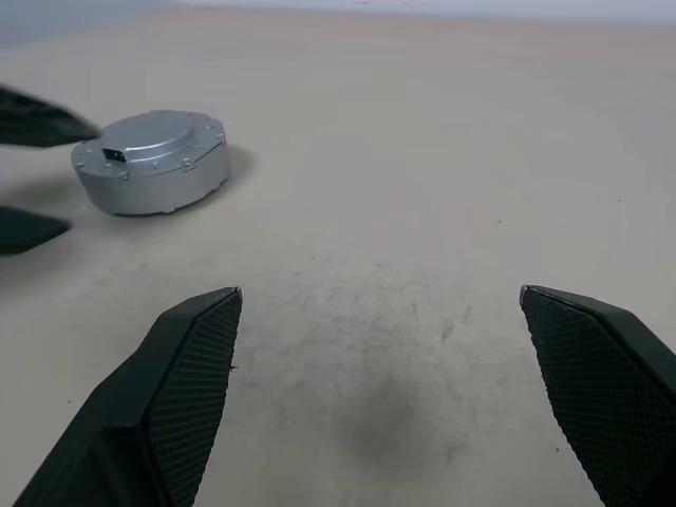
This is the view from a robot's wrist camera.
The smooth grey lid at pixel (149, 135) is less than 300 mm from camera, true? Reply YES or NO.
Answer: YES
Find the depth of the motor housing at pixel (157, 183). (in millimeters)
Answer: approx. 233 mm
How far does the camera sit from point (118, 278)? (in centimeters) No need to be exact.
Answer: approx. 21 cm
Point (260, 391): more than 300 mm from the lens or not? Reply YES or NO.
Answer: NO
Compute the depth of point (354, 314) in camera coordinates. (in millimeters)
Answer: approx. 186 mm
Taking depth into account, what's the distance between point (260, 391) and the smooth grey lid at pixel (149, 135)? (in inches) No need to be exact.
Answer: approx. 7 in
